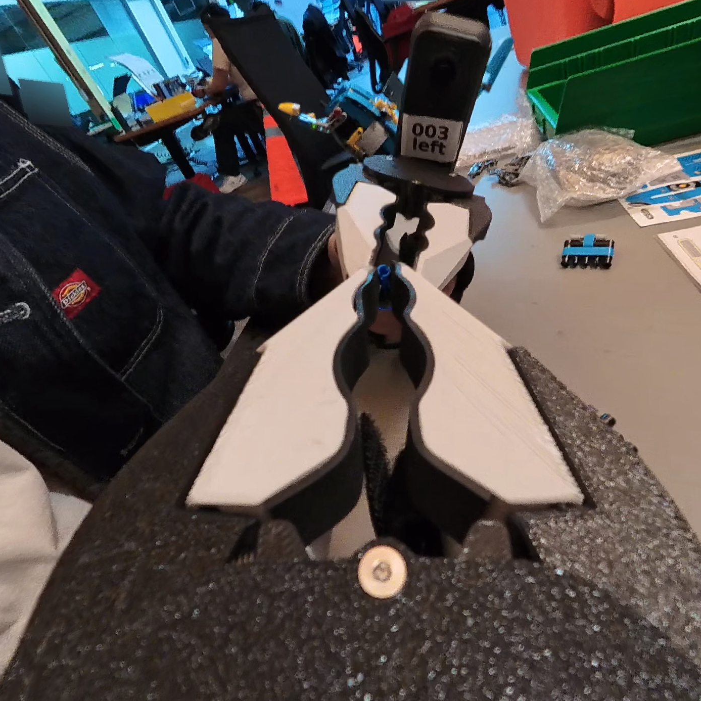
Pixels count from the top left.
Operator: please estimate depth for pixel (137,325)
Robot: I'd say 364 mm.
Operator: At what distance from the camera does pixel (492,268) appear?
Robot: 372 mm or so.
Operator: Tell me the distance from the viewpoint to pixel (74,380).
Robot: Looks like 304 mm.
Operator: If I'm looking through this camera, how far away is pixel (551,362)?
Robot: Approximately 272 mm.
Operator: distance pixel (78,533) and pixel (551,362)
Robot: Straight line: 274 mm.
